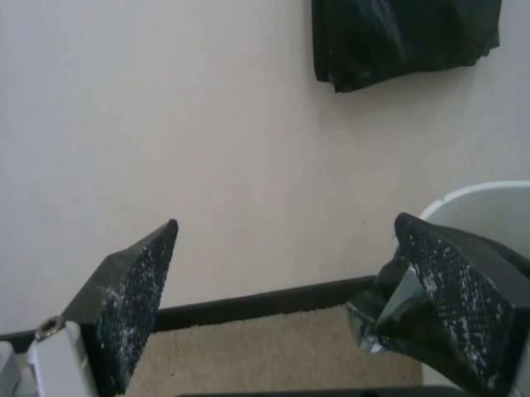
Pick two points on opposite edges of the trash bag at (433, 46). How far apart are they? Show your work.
Real size ≈ 30.3 cm
Edge pixels: (313, 46), (498, 46)
Size in pixels = 498 − 313 = 185 px
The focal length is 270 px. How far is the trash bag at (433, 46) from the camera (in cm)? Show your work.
Depth = focal length × real size ÷ size in pixels = 270 × 30.3 ÷ 185 = 44.2 cm
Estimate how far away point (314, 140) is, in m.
0.536
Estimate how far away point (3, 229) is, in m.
0.592
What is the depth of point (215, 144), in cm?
53.0
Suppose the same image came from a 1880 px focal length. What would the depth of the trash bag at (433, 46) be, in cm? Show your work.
Depth = focal length × real size ÷ size in pixels = 1880 × 30.3 ÷ 185 = 307.9 cm
